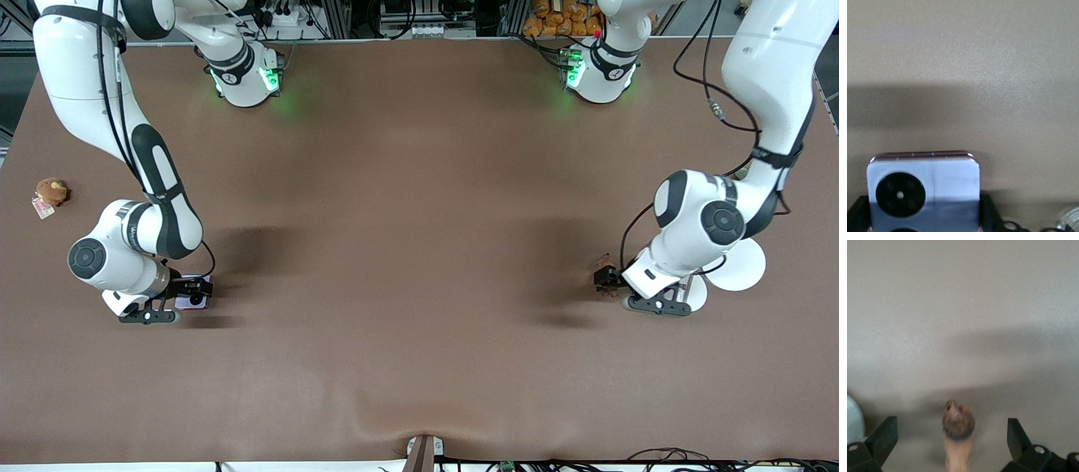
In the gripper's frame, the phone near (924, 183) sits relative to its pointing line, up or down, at 2.7cm up.
